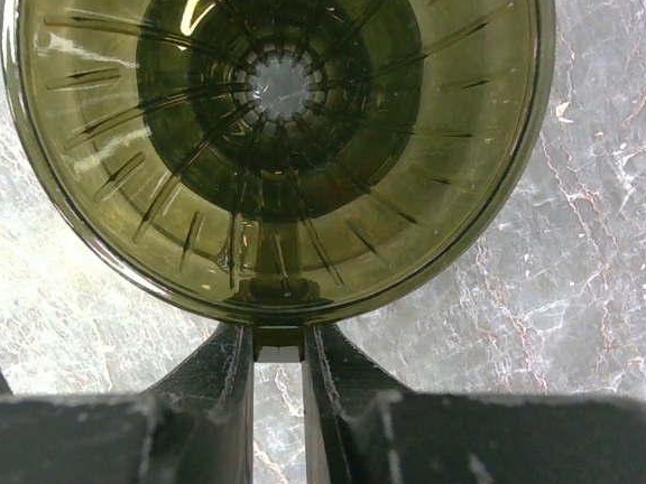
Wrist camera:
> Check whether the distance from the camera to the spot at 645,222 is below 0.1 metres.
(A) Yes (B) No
B
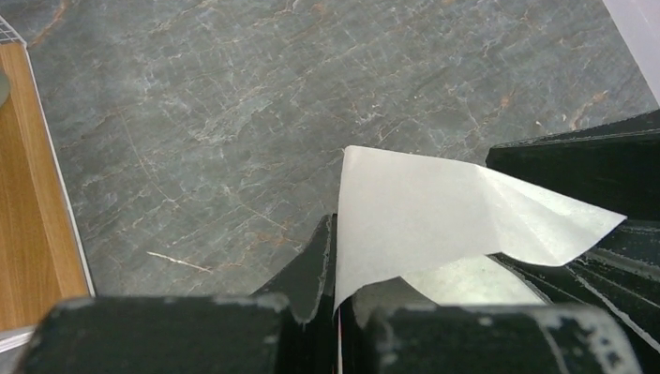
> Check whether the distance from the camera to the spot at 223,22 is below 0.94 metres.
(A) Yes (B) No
A
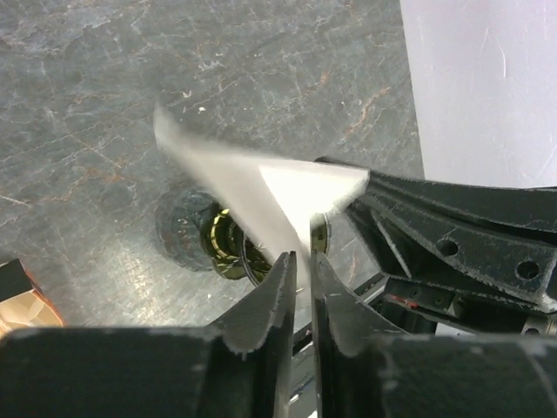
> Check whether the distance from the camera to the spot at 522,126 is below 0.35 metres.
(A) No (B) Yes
A
